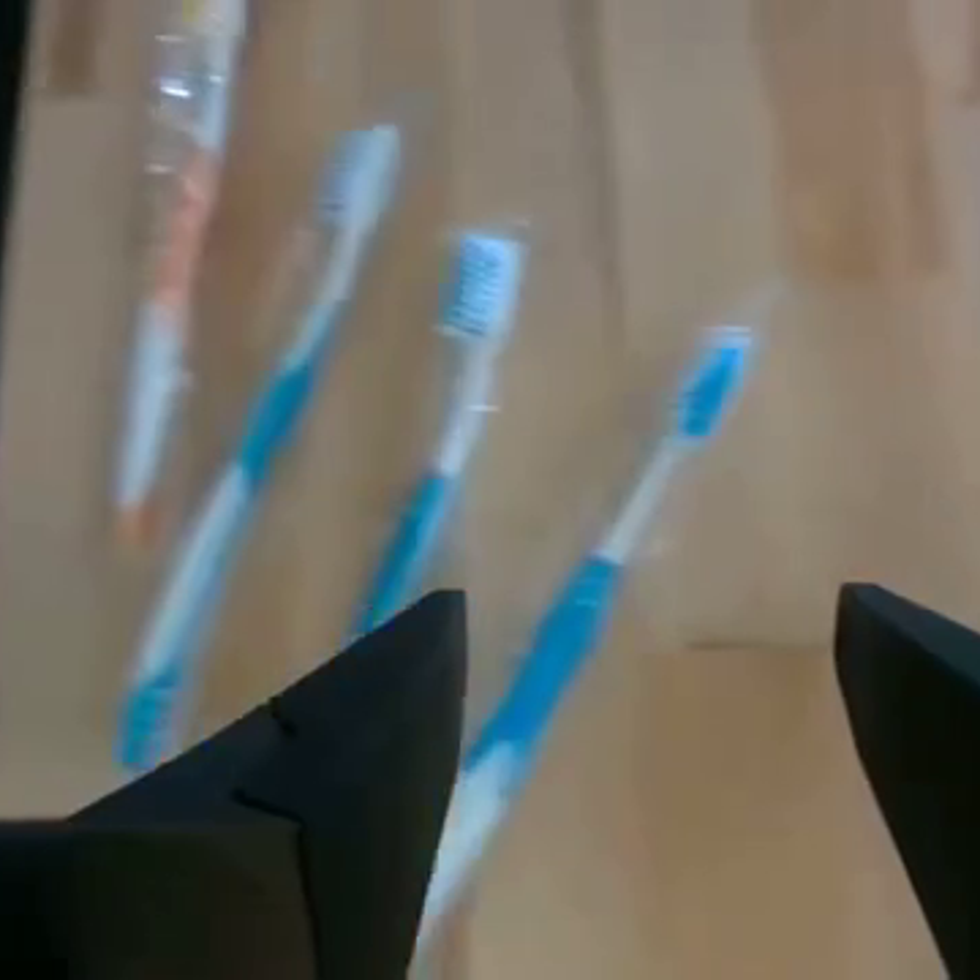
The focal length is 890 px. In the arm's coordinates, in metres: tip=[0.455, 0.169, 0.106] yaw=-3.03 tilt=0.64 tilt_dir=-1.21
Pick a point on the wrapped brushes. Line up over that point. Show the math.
Wrapped brushes: pixel (426, 491)
Going straight down, the gripper lands at: (712, 672)
Offset right in the image ≈ -0.071 m
Offset up in the image ≈ 0.045 m
Image right, in the arm's axes = (cos(yaw), sin(yaw)) = (cos(-3.03), sin(-3.03)) = (-0.994, -0.111)
Image up, in the arm's axes = (-sin(yaw), cos(yaw)) = (0.111, -0.994)
Move = offset right · image right + offset up · image up = -0.071 · (-0.994, -0.111) + 0.045 · (0.111, -0.994) = (0.076, -0.037) m
Goal = tip + move = (0.455, 0.169) + (0.076, -0.037) = (0.531, 0.132) m
Distance to move = √(0.076² + (-0.037)²) = 0.085 m
Lined up to begin with (within 0.02 m)? 0.085 ≥ 0.02, so no
